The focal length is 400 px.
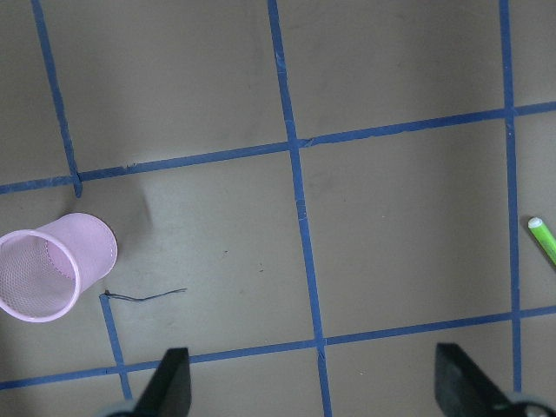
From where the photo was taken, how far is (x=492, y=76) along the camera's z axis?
431 mm

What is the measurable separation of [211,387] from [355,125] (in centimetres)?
36.0

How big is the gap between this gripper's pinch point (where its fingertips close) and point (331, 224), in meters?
0.309

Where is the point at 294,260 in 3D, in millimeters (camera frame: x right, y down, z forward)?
(18, 60, 471)

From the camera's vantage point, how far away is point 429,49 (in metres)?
0.426

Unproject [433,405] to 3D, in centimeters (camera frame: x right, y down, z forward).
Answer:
(19.3, 24.7, 50.7)

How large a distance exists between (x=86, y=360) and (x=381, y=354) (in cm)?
36.2

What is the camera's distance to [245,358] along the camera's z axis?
49.5 cm

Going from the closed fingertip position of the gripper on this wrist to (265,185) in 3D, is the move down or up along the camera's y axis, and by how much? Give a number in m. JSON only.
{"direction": "up", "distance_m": 0.084}

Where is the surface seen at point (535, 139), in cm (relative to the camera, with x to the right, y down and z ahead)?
(28.2, -7.6, 44.4)

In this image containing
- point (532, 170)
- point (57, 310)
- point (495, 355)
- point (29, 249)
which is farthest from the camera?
point (495, 355)

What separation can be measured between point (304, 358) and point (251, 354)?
0.213 ft

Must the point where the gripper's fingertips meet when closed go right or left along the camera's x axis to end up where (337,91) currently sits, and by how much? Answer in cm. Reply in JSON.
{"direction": "right", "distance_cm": 5.0}

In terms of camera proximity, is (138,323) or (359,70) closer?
(359,70)

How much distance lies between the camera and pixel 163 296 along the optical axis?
1.573ft

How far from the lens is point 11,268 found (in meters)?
0.396

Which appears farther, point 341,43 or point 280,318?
point 280,318

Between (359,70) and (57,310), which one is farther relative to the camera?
(359,70)

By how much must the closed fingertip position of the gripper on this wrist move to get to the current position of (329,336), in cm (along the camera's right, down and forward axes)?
(4.9, 9.7, 32.9)

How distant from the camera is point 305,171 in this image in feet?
1.480

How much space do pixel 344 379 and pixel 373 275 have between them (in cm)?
13.8

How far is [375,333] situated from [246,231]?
20.0cm

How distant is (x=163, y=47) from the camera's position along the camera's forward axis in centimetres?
42.6

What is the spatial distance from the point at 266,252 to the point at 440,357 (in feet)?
1.106

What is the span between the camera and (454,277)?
0.475 m

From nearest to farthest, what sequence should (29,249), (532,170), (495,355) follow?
(29,249) → (532,170) → (495,355)

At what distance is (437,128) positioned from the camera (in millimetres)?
442
